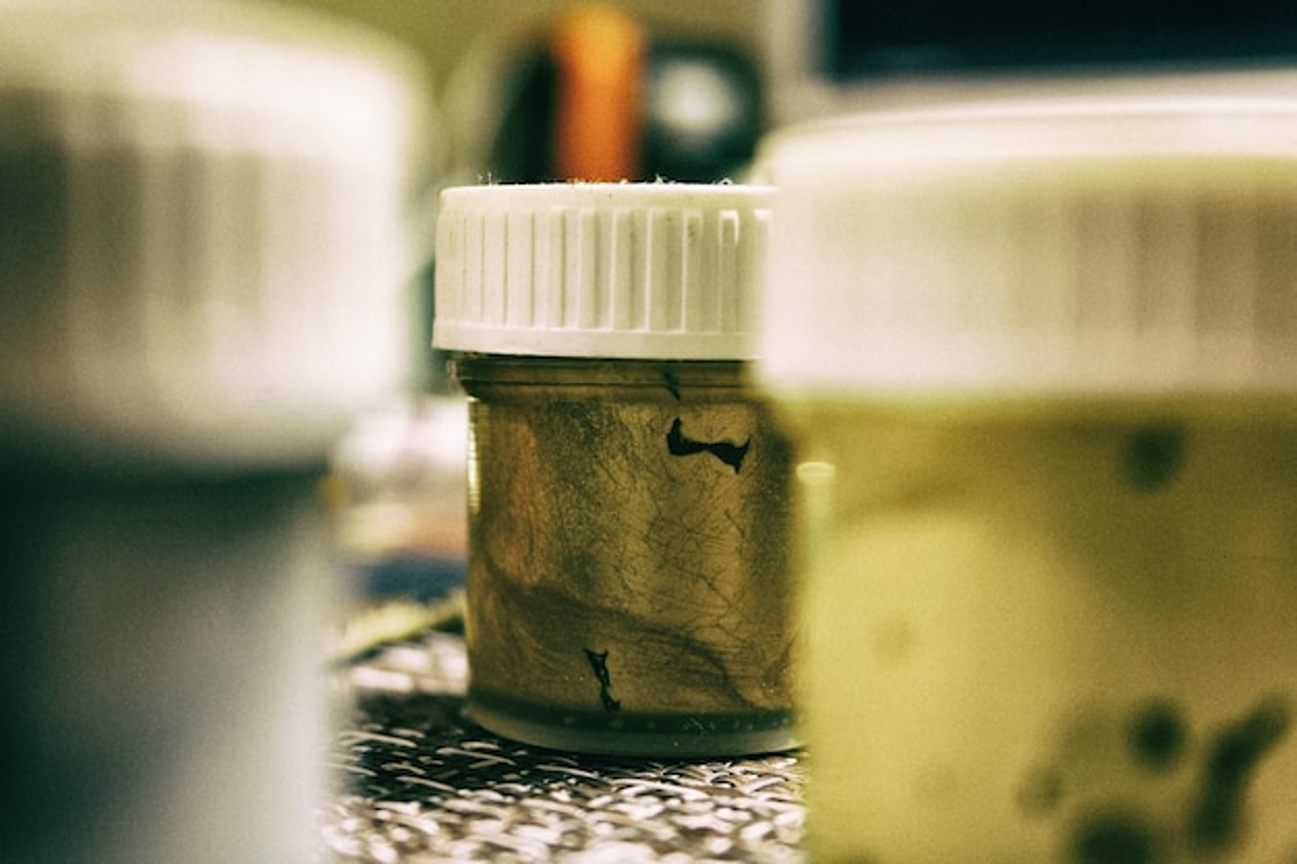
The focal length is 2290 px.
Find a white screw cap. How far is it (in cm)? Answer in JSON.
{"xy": [599, 270], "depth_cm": 17.6}
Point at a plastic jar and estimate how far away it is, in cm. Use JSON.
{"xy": [620, 467], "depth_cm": 17.7}
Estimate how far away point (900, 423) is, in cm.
13.4
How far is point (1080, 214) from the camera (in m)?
0.131
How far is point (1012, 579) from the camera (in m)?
0.132
